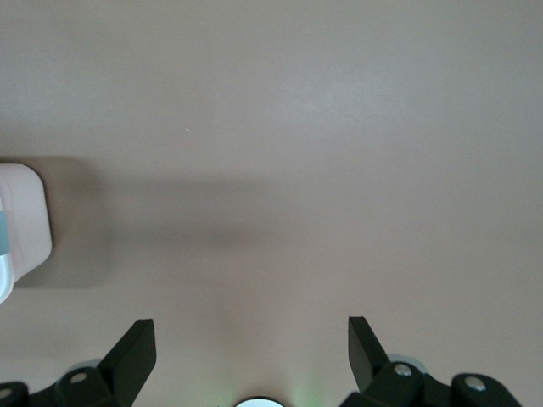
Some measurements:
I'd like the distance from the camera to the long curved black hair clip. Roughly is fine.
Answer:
I'd need a view that shows the long curved black hair clip, and this one doesn't.
Distance from camera to the surface at <187, 200>: does it exceed 1000 mm? Answer yes or no.
Answer:
no
What depth does the camera see the box at? Roughly is fine.
Answer:
522 mm
